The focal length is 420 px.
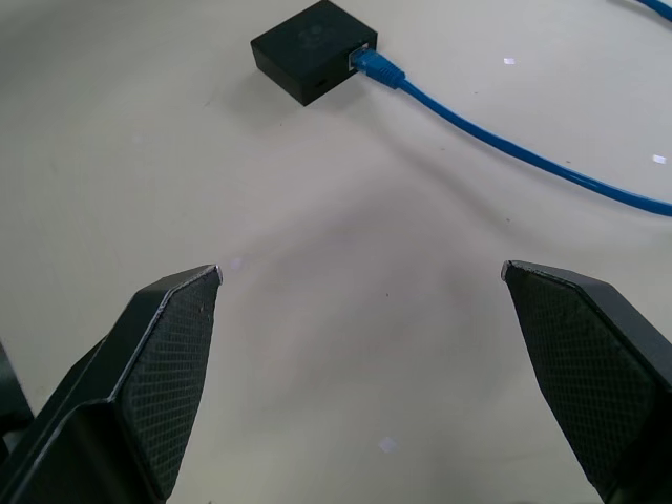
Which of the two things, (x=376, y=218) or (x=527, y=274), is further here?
(x=376, y=218)

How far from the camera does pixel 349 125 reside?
0.181 m

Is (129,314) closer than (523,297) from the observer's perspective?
Yes

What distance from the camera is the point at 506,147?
0.165 m

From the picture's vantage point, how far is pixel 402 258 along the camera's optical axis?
0.147 meters

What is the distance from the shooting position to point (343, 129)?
180 millimetres

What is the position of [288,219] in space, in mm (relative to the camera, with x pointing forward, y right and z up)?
(159, -16, 12)

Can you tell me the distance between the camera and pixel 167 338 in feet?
0.230

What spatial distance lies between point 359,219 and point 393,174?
0.084 ft

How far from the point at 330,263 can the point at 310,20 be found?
125mm

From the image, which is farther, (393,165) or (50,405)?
(393,165)

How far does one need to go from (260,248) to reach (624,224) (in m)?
0.130

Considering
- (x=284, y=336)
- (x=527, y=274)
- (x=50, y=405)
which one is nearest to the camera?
(x=50, y=405)

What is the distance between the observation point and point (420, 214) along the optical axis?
0.156 m

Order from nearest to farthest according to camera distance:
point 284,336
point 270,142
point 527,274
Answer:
point 527,274 → point 284,336 → point 270,142

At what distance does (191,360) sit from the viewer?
8.0cm

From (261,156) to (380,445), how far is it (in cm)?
12.1

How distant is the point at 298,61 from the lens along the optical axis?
18.5 centimetres

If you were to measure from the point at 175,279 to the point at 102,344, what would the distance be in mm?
22

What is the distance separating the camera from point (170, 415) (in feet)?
0.228

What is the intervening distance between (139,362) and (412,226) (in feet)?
0.370

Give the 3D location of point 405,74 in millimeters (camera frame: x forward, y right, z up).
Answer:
(194, 36, 84)

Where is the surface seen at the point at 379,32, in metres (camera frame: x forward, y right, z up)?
(0.207, 0.025, 0.111)
